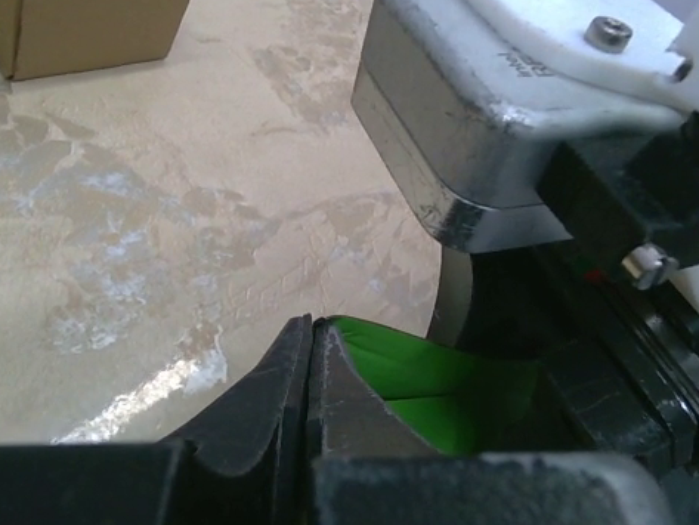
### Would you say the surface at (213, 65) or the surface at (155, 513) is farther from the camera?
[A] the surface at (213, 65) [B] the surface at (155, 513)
[A]

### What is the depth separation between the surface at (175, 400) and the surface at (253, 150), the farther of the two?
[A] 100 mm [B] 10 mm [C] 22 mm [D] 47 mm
[A]

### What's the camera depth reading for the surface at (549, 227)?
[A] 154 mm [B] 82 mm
[B]

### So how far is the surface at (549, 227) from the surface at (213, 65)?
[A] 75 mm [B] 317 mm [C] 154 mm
[B]

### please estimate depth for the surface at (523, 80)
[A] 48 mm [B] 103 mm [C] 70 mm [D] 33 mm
[C]

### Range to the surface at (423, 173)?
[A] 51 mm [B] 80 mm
[B]

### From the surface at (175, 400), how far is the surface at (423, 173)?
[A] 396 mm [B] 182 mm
[B]

